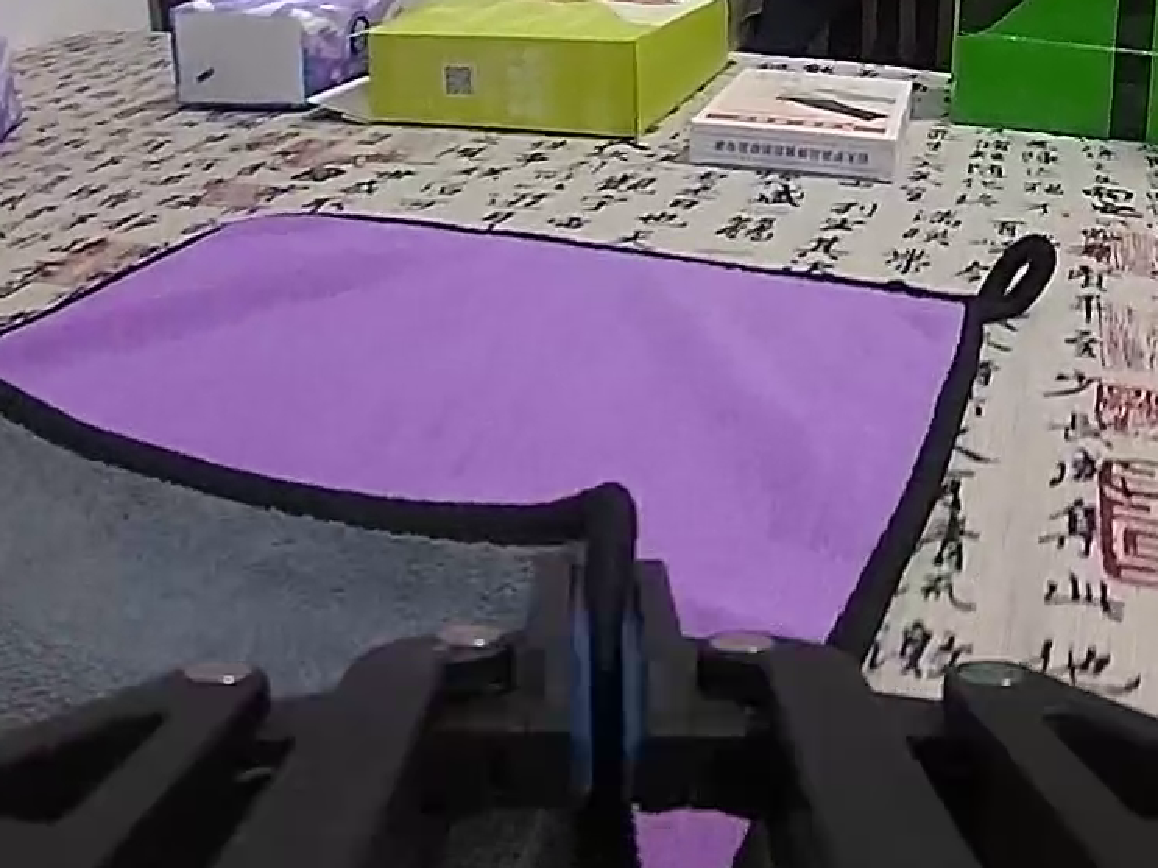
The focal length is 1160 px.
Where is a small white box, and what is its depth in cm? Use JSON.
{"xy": [781, 122], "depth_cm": 53.6}
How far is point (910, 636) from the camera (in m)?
0.222
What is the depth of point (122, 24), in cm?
111.8
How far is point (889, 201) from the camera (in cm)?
49.4
